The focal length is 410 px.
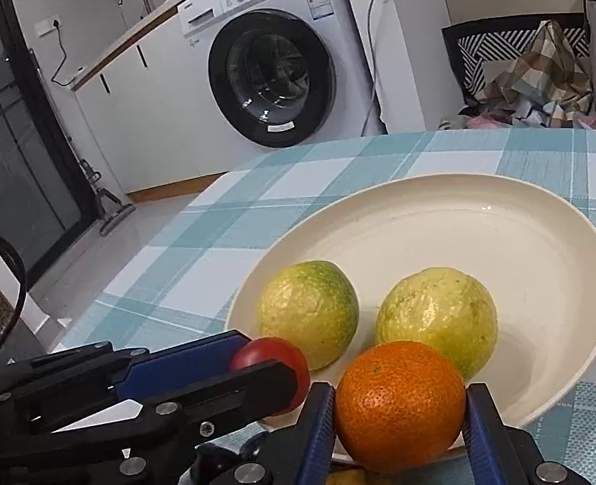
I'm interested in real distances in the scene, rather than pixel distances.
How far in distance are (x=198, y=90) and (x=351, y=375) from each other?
1.65 metres

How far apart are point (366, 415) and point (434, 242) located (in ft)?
0.52

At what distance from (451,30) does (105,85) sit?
1.66m

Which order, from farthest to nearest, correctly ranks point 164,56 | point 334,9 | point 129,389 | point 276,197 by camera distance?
1. point 164,56
2. point 334,9
3. point 276,197
4. point 129,389

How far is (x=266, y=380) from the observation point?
135 mm

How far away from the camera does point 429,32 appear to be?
1163mm

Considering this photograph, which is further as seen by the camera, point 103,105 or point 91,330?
point 103,105

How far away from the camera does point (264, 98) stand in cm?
139.6

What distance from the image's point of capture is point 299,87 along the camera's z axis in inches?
55.56

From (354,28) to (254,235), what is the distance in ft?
3.14

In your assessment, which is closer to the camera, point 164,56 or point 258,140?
point 258,140

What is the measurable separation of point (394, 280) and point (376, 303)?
0.02 metres

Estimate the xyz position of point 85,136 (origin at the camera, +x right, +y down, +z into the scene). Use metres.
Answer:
(-1.309, -0.660, 2.169)

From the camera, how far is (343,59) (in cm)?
109.7

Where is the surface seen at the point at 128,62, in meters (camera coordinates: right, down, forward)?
(-0.842, -0.852, 1.678)

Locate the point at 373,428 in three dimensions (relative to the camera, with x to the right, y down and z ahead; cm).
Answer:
(1.8, 4.8, 9.6)

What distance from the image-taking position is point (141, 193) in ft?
7.55

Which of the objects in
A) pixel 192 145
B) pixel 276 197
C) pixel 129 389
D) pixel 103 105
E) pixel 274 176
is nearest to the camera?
pixel 129 389

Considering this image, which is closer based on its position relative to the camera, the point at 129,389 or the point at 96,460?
the point at 96,460

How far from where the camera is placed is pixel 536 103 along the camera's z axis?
45.31 inches

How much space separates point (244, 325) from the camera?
0.720ft

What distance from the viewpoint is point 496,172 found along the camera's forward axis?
288mm

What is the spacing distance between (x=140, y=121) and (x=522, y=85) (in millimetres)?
1693
